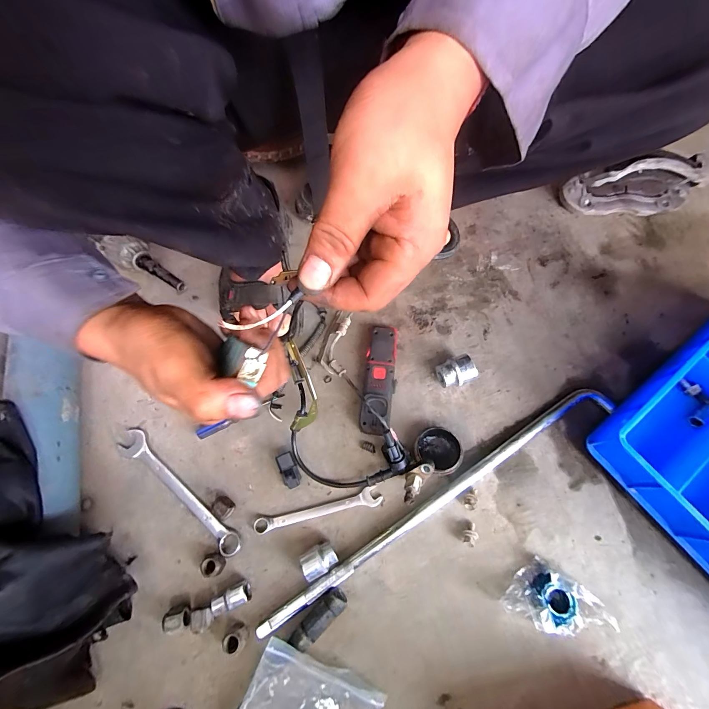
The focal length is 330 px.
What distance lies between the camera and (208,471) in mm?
425

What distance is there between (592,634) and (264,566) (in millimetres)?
363

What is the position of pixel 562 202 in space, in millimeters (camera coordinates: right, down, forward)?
(362, -266, 577)

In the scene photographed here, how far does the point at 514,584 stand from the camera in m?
0.37

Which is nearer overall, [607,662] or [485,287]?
[607,662]

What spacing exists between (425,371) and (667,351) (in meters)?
0.34

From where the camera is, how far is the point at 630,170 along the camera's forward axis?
498 mm

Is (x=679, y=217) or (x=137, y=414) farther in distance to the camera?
(x=679, y=217)

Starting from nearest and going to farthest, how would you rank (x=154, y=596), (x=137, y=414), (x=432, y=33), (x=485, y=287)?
(x=432, y=33) → (x=154, y=596) → (x=137, y=414) → (x=485, y=287)

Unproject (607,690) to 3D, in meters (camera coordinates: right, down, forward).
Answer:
(0.255, 0.340, 0.335)

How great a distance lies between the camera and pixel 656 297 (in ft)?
1.67

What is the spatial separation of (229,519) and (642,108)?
0.53 meters

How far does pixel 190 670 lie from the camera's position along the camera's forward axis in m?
0.35

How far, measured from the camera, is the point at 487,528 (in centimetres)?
39.6

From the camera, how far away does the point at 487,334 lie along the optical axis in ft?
1.61

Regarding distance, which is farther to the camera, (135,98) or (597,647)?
(597,647)

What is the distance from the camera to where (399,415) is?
1.472 ft

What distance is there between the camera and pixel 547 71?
0.18m

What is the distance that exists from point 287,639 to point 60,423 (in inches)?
14.18

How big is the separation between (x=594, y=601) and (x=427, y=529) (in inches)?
6.93

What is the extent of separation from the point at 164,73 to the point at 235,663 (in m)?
0.50

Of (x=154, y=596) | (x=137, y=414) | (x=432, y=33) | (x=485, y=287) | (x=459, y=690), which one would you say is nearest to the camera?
(x=432, y=33)

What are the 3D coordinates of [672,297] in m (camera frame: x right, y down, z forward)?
(0.487, -0.087, 0.507)
